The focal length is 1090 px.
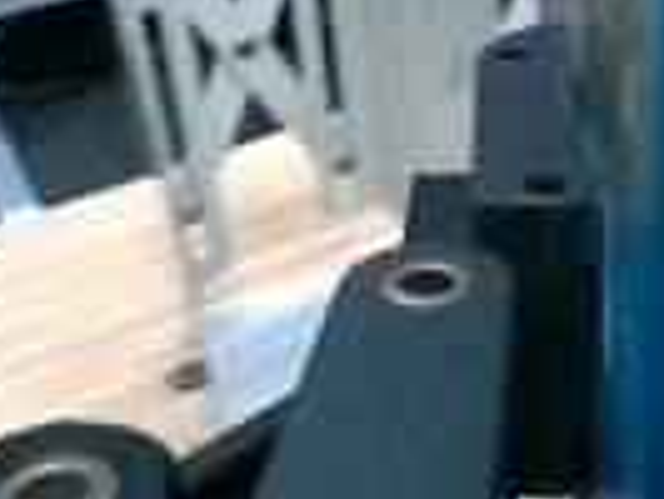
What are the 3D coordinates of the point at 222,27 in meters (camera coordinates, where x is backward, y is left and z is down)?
(-0.372, 0.035, -0.075)

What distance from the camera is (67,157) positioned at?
222.0cm

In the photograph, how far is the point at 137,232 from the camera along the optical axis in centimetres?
48.0

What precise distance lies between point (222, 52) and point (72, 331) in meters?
0.120

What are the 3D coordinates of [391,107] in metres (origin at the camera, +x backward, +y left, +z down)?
(-0.400, -0.023, -0.052)

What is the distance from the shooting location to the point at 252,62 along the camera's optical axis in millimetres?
384

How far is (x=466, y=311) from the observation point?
75 mm

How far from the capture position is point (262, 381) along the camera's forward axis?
0.379m

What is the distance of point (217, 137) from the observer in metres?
0.391

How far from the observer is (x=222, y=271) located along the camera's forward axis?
16.40 inches

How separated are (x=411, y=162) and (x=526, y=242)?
32.7cm

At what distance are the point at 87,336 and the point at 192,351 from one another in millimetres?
43

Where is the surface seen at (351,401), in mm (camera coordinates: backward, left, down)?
(-68, -2, 9)

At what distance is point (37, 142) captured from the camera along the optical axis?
2.276 m

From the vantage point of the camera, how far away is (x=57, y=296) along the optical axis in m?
0.447
